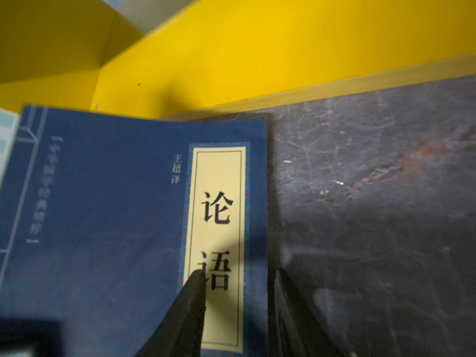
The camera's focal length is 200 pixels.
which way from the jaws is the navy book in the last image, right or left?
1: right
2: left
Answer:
2
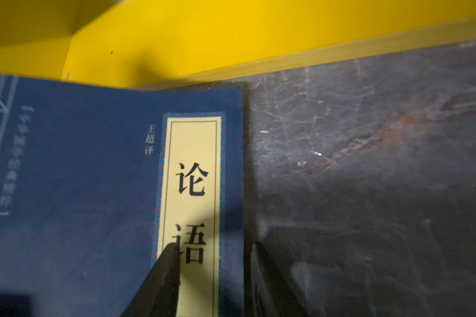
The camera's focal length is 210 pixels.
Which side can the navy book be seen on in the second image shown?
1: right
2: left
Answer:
2
